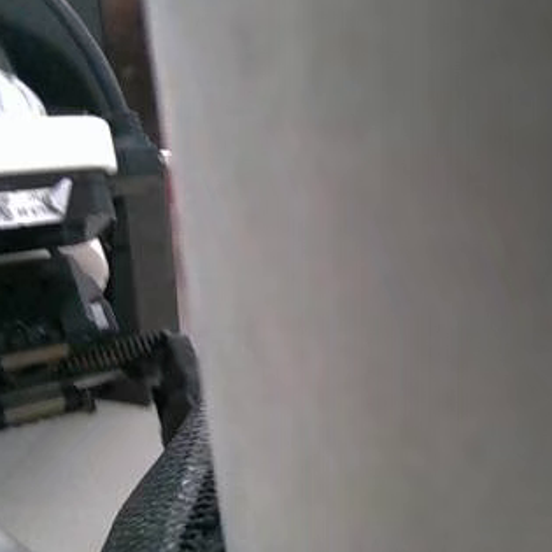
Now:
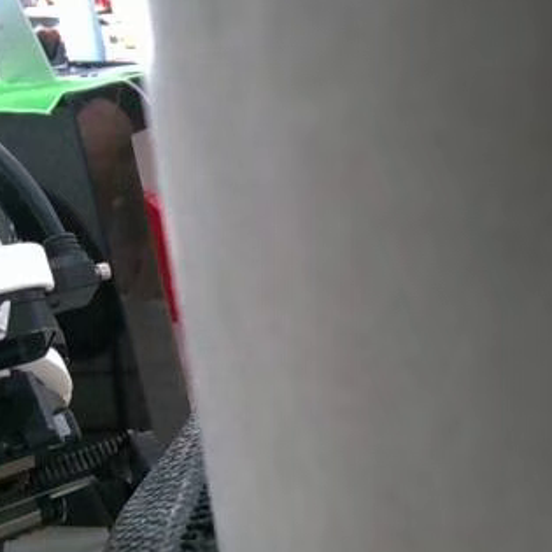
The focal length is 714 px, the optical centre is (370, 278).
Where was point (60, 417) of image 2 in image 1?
[97, 308]
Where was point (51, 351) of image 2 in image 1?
[93, 235]
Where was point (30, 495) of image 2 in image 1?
[56, 380]
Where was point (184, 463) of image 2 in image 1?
on the gripper
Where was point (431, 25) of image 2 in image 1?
out of view
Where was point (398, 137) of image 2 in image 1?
out of view
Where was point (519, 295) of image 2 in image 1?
out of view
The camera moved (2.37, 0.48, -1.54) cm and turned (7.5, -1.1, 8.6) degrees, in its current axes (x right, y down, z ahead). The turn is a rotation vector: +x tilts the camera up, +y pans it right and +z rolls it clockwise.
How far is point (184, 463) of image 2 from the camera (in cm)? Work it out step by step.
Same point in image 1: it moves with the camera, so can't triangulate
Depth by eye: about 7.5 cm
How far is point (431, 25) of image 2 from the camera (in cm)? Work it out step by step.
Same point in image 1: out of view, so can't triangulate
Depth by eye: about 4.0 cm
